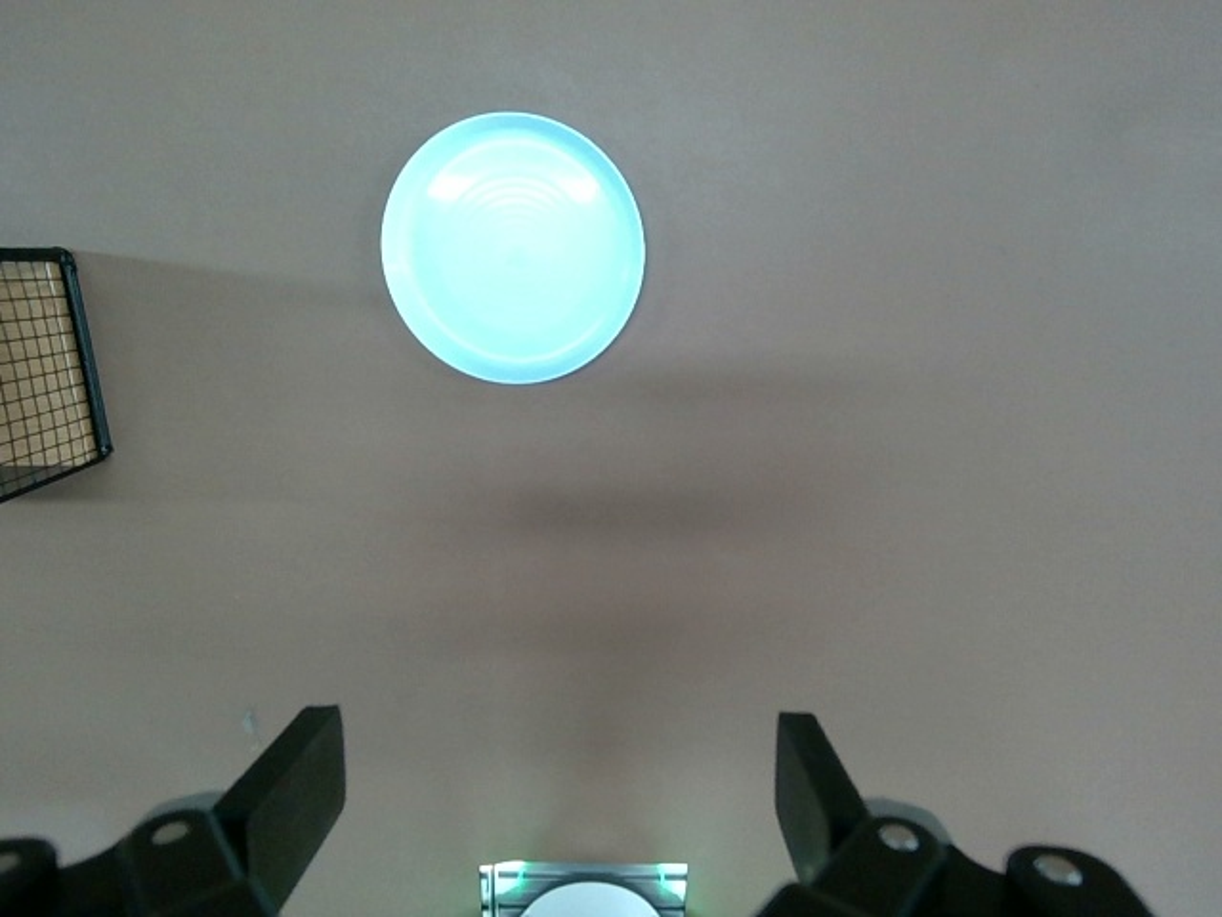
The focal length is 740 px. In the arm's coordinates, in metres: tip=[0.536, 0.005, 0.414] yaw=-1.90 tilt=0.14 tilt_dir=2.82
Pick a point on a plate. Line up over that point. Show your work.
Plate: pixel (510, 220)
Where the gripper would land: (595, 402)
Error right in the picture ≈ -0.058 m
Error up in the picture ≈ 0.133 m
Picture right, in the arm's axes = (cos(yaw), sin(yaw)) = (cos(-1.90), sin(-1.90)) = (-0.323, -0.946)
Picture up, in the arm's axes = (-sin(yaw), cos(yaw)) = (0.946, -0.323)
Move = error right × picture right + error up × picture up = -0.058 × (-0.323, -0.946) + 0.133 × (0.946, -0.323) = (0.145, 0.012) m
Target = tip + move = (0.536, 0.005) + (0.145, 0.012) = (0.681, 0.017) m
Length of the move = √(0.145² + 0.012²) = 0.145 m
Already lined up (within 0.02 m)? 0.145 ≥ 0.02, so no
